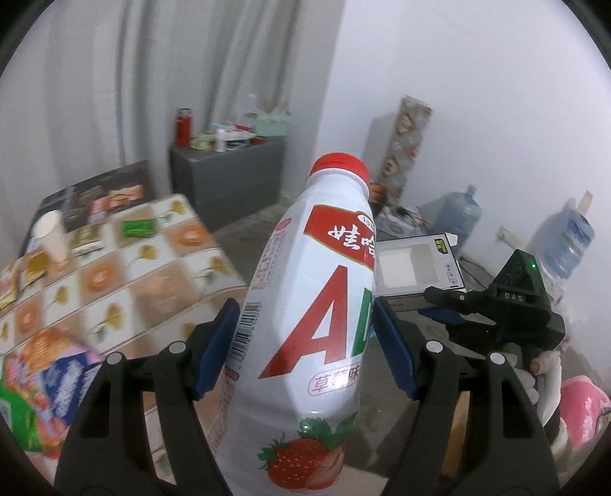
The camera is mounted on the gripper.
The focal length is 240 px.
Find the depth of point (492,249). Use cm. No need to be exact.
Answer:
123 cm
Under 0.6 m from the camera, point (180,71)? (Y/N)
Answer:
N
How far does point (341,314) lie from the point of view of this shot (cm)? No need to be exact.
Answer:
9 cm
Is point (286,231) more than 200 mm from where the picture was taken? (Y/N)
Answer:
N
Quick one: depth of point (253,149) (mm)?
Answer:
1052 mm
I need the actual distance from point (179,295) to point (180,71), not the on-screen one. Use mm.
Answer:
1090 mm
